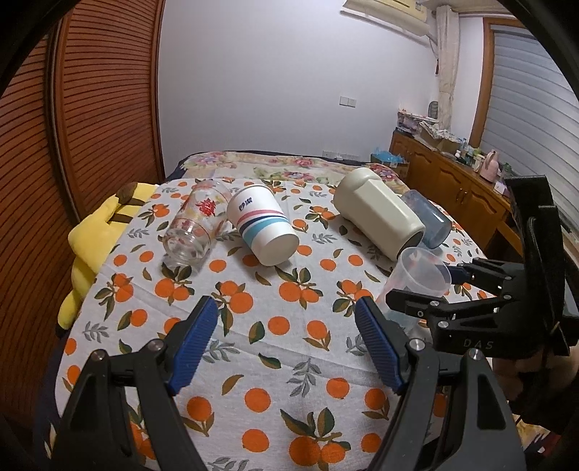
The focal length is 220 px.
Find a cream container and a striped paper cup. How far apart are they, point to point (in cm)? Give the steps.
Cream container: pixel (376, 217), depth ≈ 28.1 cm
Striped paper cup: pixel (262, 228), depth ≈ 23.8 cm
Difference across the image ≈ 14.8 cm
Depth difference = 28.1 - 23.8 = 4.3 cm
Distance = √(difference across the image² + depth difference²) = √(14.8² + 4.3²) = 15.4 cm
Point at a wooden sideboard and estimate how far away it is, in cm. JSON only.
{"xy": [452, 174], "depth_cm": 130.2}
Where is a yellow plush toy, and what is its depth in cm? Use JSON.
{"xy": [97, 232], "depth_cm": 35.6}
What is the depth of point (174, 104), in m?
1.65
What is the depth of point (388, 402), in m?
0.14
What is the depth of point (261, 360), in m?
0.17
